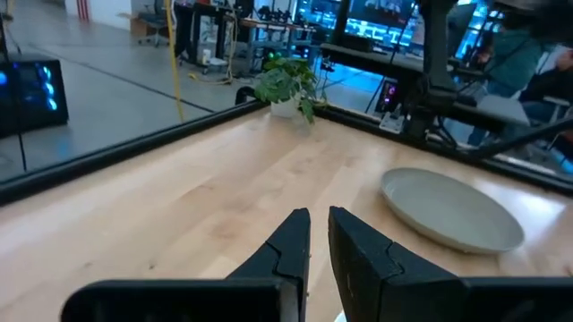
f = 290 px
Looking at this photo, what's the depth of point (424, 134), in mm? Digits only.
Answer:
686
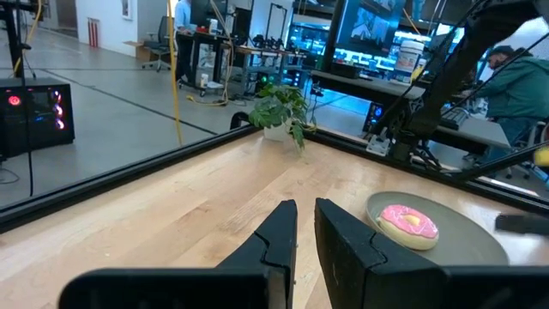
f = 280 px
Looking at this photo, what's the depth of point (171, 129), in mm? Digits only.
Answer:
2631
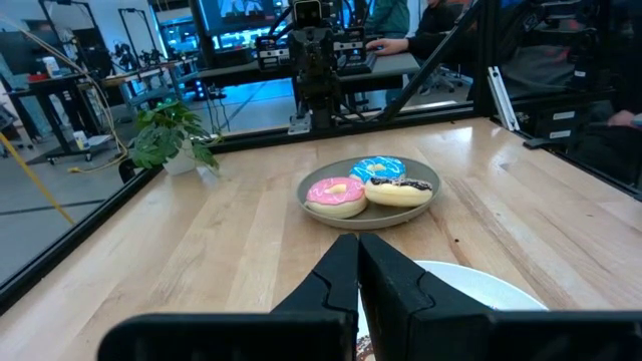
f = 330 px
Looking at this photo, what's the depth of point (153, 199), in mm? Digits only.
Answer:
566
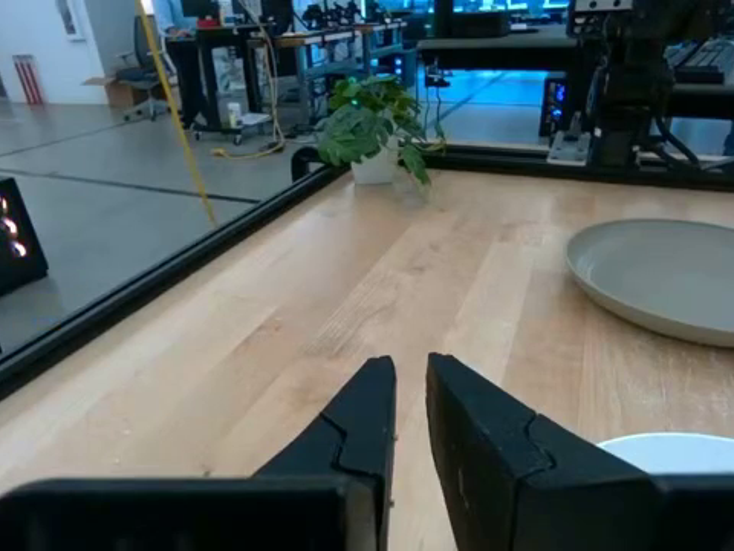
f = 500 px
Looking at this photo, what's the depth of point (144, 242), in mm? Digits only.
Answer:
2359
